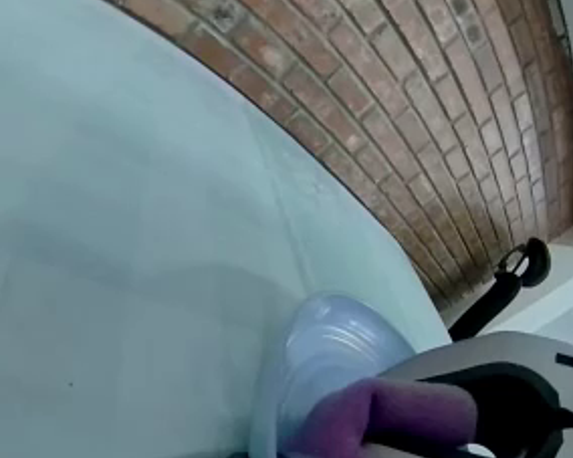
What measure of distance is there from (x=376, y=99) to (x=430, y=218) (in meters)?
0.444

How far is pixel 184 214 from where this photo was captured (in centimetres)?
18.5

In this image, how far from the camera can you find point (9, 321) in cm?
7.1

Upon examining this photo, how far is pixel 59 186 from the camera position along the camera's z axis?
12.4 centimetres

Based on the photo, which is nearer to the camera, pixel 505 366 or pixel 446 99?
pixel 505 366

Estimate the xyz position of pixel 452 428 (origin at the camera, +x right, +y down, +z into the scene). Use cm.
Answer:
(6.5, 7.1, 9.1)

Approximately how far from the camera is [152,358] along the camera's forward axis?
10.4 centimetres

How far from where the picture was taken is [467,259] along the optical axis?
112.0 cm

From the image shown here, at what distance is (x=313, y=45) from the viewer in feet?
1.791

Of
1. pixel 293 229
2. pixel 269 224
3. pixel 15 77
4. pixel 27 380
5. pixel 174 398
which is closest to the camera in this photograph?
pixel 27 380

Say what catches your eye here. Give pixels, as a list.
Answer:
- plate (323, 362)

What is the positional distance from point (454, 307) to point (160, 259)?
4.815ft

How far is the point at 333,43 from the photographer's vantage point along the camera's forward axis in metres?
0.551

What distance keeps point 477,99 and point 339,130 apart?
1.169ft

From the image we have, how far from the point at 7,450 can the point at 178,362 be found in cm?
7.2

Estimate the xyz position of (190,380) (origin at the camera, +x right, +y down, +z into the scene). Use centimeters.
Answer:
(-3.9, 6.2, 11.0)

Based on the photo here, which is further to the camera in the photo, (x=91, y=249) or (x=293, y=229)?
(x=293, y=229)

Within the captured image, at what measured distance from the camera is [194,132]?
28.4 cm
